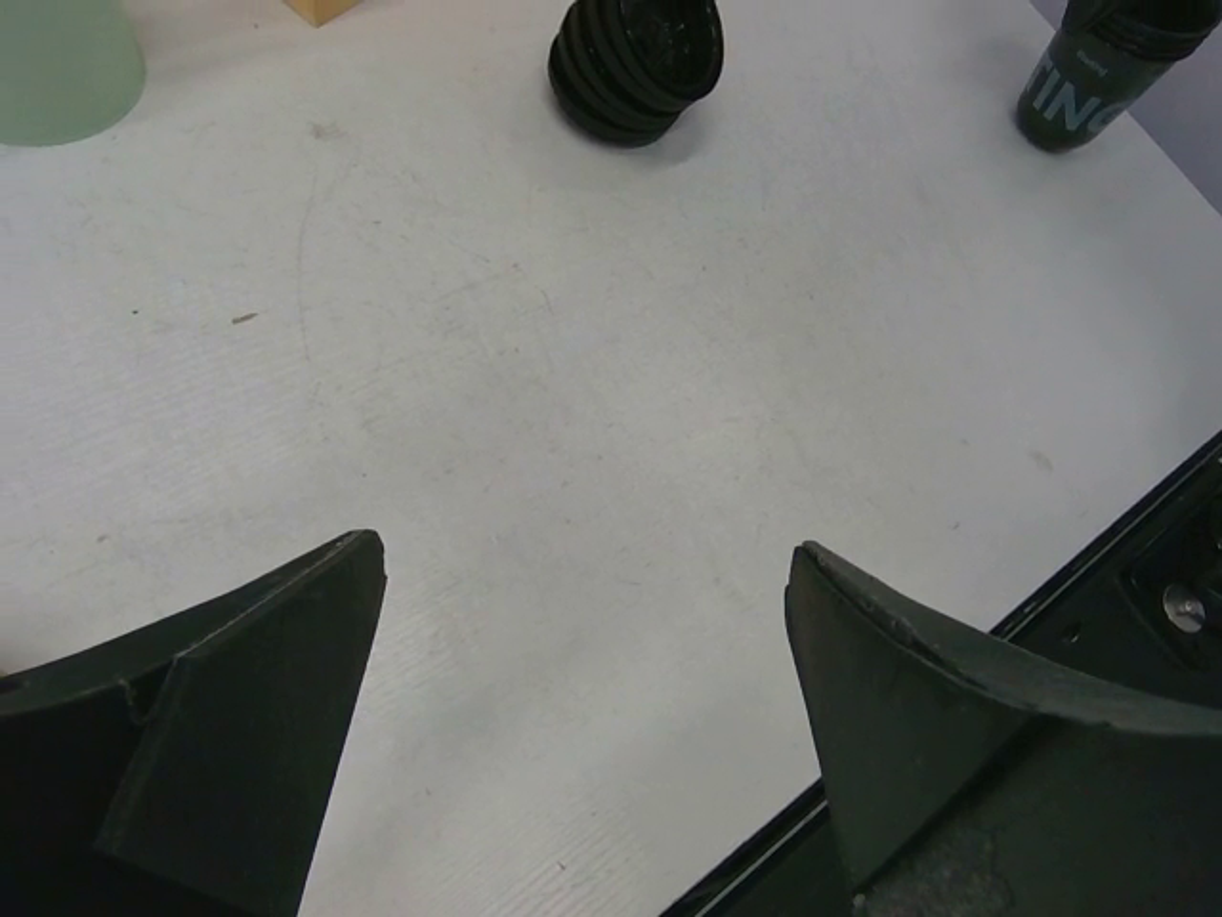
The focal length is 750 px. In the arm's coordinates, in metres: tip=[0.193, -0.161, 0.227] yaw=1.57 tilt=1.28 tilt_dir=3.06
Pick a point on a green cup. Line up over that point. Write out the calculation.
Green cup: at (69, 52)
Spot straight below the gripper: (478, 676)
Gap right in the picture ~ -0.218 m
Gap up in the picture ~ 0.274 m
Picture right, in the arm's axes = (cos(yaw), sin(yaw)) = (cos(1.57), sin(1.57)) = (0.001, 1.000)
Picture up, in the arm's axes = (-sin(yaw), cos(yaw)) = (-1.000, 0.001)
Move = gap right * picture right + gap up * picture up = -0.218 * (0.001, 1.000) + 0.274 * (-1.000, 0.001) = (-0.274, -0.218) m
Goal = tip + move = (0.193, -0.161) + (-0.274, -0.218) = (-0.081, -0.379) m
Distance to move = sqrt((-0.274)**2 + (-0.218)**2) = 0.350 m
Lined up to begin with (within 0.02 m)? 0.350 >= 0.02, so no
